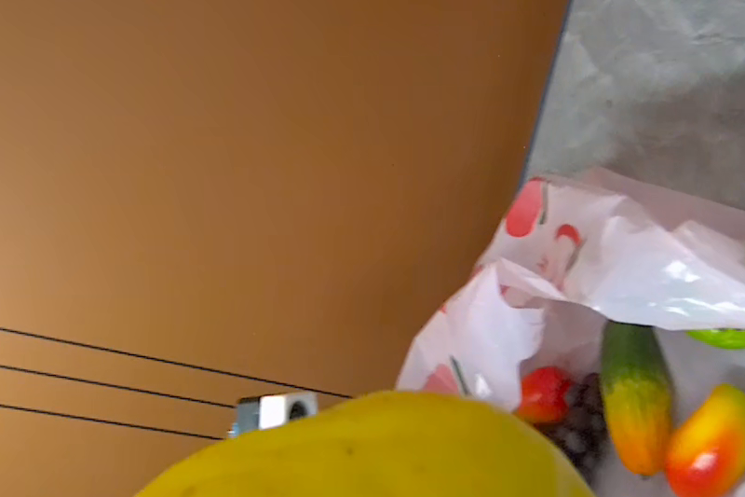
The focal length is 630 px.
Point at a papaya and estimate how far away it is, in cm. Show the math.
Location: (632, 367)
Opposite edges: (604, 401), (671, 393)
Size in the image = √((671 − 604)² + (401 − 393)²) = 67 px
True size ≈ 5.2 cm
Depth = focal length × true size ÷ size in the image = 630 × 5.2 ÷ 67 = 48.9 cm
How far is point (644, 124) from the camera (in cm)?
61.4
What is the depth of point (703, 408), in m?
0.435
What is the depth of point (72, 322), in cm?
65.8
